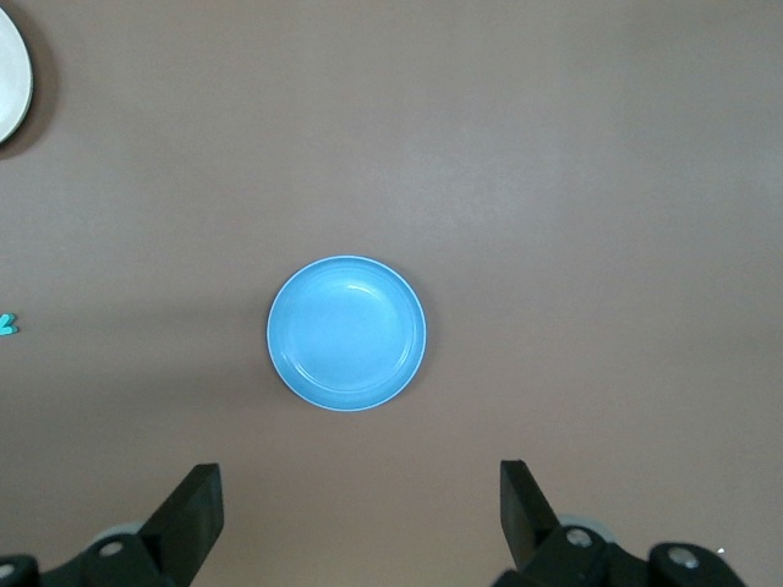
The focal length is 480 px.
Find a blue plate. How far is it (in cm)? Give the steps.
Position in the image: (346, 329)
Endpoints: (267, 333), (425, 333)
Size in pixels = 425 - 267 = 158 px
True size ≈ 19.7 cm
Distance from the camera = focal length · true size / size in pixels = 480 · 19.7 / 158 = 59.8 cm
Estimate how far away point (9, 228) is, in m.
0.58
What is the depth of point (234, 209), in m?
0.59
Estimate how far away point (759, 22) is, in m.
0.59
